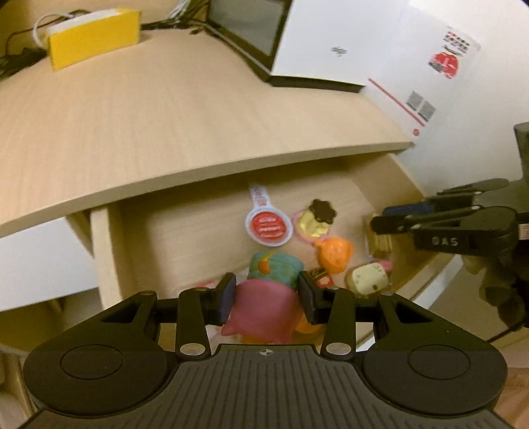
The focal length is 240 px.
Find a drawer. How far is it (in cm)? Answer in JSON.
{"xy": [166, 242], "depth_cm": 27.5}
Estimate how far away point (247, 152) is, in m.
0.215
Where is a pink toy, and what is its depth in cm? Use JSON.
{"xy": [267, 310], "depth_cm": 11.9}
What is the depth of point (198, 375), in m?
0.050
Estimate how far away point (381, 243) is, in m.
0.317
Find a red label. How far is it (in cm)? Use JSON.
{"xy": [267, 225], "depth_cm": 31.5}
